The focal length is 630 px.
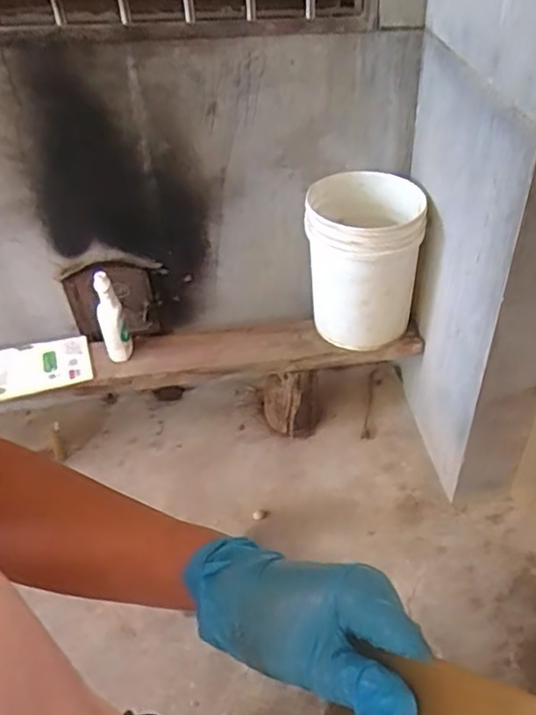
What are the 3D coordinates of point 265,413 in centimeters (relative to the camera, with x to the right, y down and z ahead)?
(-0.3, 18.2, 200.6)

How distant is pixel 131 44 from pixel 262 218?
543 mm

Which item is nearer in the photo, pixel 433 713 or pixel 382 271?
pixel 433 713

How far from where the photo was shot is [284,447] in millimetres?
1942

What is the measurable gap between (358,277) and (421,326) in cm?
26.2

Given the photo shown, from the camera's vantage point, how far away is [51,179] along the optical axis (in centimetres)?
168.3

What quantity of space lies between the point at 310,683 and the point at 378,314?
1.413 meters

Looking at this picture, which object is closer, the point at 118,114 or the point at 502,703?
the point at 502,703

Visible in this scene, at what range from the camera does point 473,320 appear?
4.547ft

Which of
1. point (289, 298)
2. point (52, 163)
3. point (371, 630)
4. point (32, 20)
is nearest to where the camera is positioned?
point (371, 630)

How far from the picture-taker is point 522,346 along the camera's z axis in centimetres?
134.5

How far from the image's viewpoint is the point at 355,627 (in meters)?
0.270

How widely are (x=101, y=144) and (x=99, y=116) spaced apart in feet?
0.221

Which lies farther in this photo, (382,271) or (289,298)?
(289,298)

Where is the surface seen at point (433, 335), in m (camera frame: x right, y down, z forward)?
(0.433, -0.055, 1.603)

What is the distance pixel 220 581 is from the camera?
1.012 feet

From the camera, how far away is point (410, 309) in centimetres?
167.7

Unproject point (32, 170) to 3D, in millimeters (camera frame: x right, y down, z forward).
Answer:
(-564, -450, 1659)

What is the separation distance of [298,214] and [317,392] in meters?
0.644

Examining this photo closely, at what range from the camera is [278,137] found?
1776mm

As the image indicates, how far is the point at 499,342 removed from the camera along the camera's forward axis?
1.356 m

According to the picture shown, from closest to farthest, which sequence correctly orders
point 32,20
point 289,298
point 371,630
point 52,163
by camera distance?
point 371,630 < point 32,20 < point 52,163 < point 289,298

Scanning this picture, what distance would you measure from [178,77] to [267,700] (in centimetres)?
139.0
